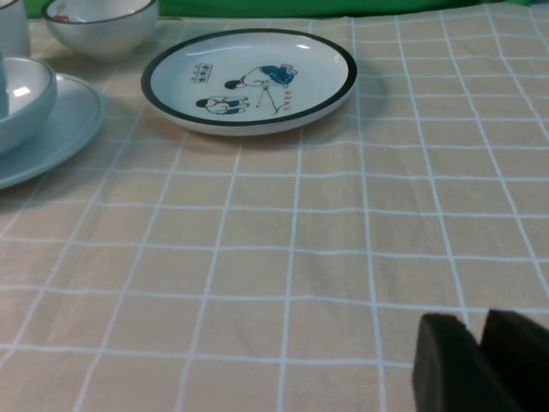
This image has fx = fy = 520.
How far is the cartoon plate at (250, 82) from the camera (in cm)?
45.1
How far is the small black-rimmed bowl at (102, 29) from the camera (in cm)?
47.5
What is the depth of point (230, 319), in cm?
28.8
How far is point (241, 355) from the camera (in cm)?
27.0
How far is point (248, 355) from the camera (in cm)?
27.0
